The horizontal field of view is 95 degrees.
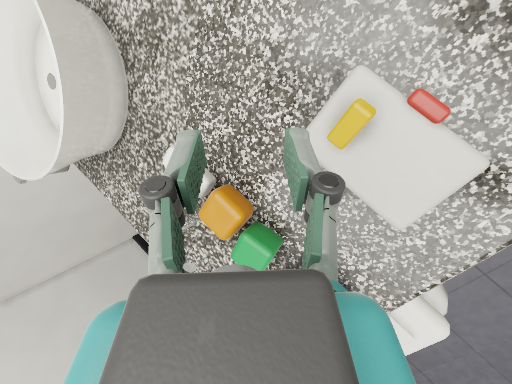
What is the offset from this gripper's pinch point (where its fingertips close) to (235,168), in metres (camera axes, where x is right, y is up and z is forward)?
(-0.028, 0.021, 0.261)

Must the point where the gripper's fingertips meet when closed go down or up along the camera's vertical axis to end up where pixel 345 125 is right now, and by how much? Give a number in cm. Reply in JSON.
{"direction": "up", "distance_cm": 4.5}

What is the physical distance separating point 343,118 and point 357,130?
1.7cm

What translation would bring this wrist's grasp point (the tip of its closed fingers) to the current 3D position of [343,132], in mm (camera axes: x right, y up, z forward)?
(92, 40, 96)

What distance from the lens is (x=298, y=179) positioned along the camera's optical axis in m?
0.109

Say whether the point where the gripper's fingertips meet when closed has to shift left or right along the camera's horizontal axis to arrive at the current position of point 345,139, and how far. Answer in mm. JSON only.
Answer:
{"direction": "right", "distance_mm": 96}

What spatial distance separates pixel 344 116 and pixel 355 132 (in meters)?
0.018

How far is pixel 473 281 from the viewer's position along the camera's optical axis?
3.492ft

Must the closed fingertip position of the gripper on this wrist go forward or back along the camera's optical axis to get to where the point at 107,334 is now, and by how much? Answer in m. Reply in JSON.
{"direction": "back", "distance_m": 0.086}

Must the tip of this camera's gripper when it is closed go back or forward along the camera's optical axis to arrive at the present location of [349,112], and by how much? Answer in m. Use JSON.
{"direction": "forward", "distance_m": 0.080}

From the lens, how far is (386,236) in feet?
1.062

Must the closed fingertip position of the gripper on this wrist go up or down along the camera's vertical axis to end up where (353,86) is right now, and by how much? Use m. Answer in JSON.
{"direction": "up", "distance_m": 0.084}

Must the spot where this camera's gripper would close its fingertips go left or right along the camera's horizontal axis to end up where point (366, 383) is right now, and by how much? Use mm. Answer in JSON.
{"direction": "right", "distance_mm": 27}

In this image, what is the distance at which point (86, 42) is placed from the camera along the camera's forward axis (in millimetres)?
368

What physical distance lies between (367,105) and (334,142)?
0.152ft

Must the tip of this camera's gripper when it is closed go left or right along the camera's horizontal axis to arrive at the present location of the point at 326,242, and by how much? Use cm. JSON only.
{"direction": "right", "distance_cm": 3.1}

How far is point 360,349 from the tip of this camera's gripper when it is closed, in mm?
105

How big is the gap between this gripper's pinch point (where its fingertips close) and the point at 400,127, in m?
0.172

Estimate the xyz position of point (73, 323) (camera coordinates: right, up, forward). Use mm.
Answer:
(-1050, -757, 1354)

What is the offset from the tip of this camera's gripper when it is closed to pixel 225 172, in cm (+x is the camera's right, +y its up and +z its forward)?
(-4.6, 1.5, 27.1)
